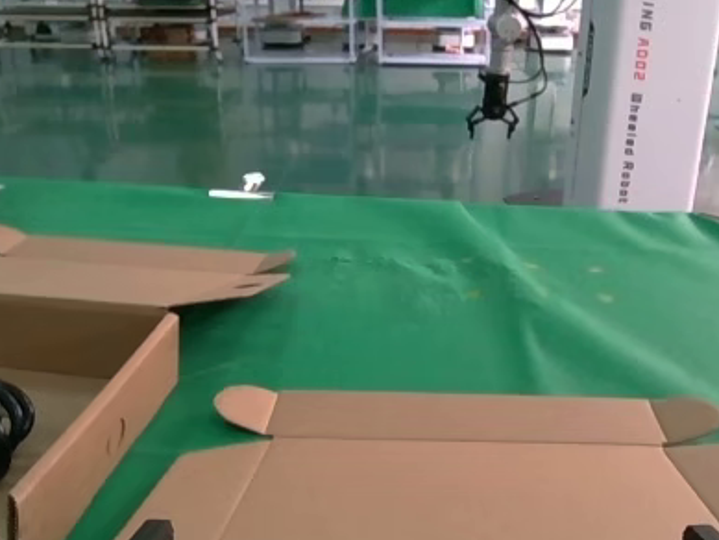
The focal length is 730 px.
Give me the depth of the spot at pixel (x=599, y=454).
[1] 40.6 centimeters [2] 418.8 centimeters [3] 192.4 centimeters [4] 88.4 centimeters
1
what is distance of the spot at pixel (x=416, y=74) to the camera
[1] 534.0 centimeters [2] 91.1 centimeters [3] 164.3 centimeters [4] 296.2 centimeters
1
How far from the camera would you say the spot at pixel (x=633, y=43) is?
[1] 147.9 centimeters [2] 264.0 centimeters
1
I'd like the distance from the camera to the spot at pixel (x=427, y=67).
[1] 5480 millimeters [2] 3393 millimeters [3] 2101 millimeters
1
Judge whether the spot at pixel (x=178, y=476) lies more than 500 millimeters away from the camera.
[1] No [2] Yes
1
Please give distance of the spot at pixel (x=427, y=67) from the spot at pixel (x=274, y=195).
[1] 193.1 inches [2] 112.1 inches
1
